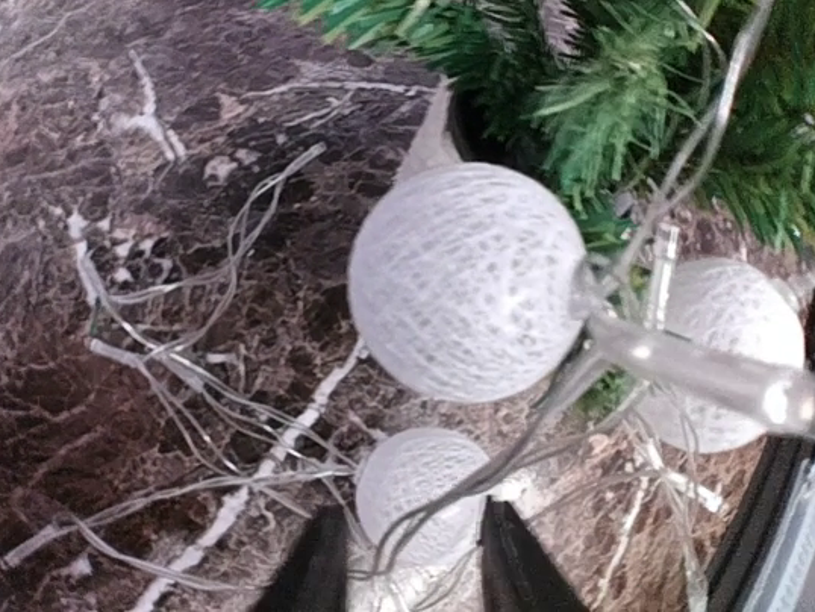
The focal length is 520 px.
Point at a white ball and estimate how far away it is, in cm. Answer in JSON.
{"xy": [467, 256], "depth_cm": 9.0}
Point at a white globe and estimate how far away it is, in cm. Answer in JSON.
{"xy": [726, 308], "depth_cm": 10.2}
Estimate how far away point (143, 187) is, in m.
0.196
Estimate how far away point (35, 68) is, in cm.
19.2
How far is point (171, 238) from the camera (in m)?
0.193
